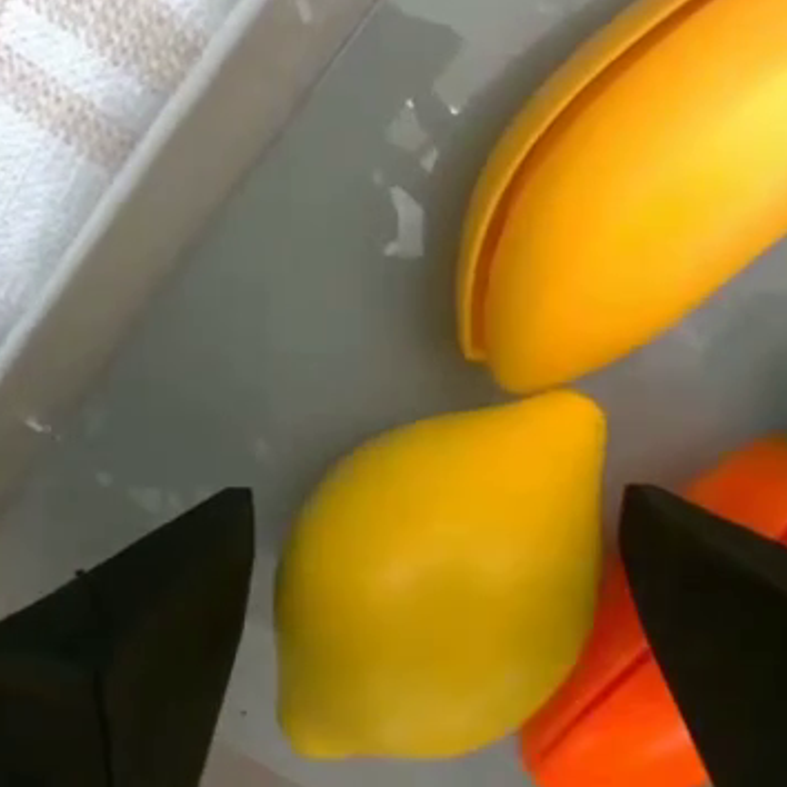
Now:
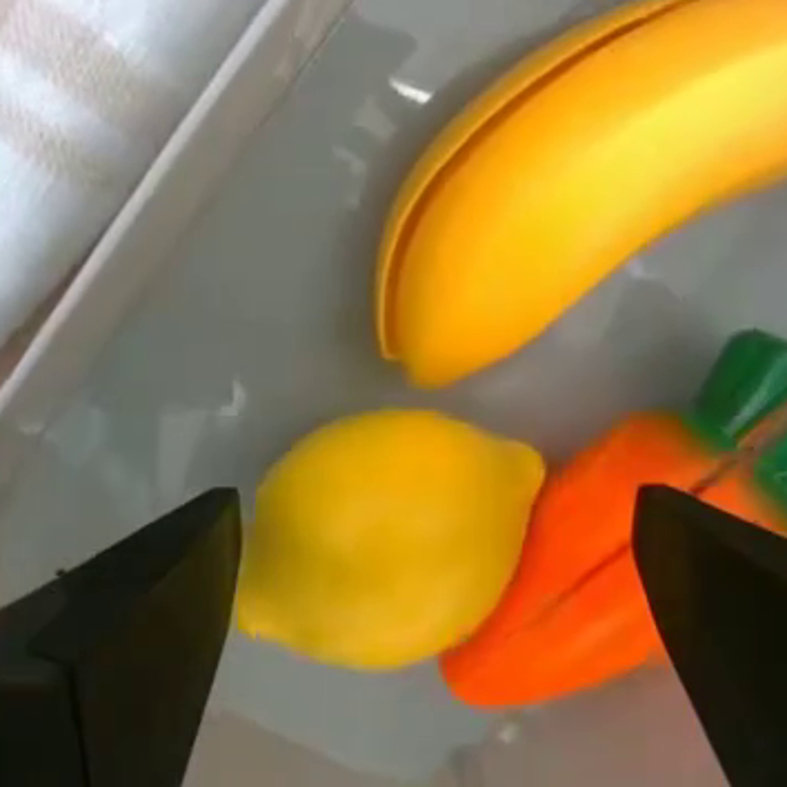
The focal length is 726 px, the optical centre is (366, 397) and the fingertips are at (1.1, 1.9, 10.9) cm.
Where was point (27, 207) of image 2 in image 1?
[54, 198]
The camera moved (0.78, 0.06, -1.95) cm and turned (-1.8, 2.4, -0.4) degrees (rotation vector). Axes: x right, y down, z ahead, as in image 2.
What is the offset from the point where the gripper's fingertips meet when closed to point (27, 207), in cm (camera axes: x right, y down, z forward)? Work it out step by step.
Same point in image 1: (54, 198)
Lens distortion: small
Corrected for the turn = (54, 198) rotated by (1.8, -2.4, 0.4) degrees = (16, 167)
Disparity in y = 167 - 207 = -40 px
Pixels from centre = 167 - 397 = -230 px
Depth = (focal length × move down - pixels from centre × move ahead) / disparity = (726 × 0.06 - (-230) × (-1.95)) / (-40) = (43.56 - 448.5) / (-40) = -404.94 / (-40) = 10.1 cm
Right of the camera = (x - centre x) × depth / focal length = (27 - 366) × 10.1 / 726 = -4.7 cm
Down from the camera = (y - centre y) × depth / focal length = (207 - 397) × 10.1 / 726 = -2.6 cm
From the fingertips = (right, down, depth) - fingertips = (-4.7, -2.6, 10.1) - (1.1, 1.9, 10.9) = (-5.8, -4.5, -0.8) cm
Would the fingertips close on that exact spot? no
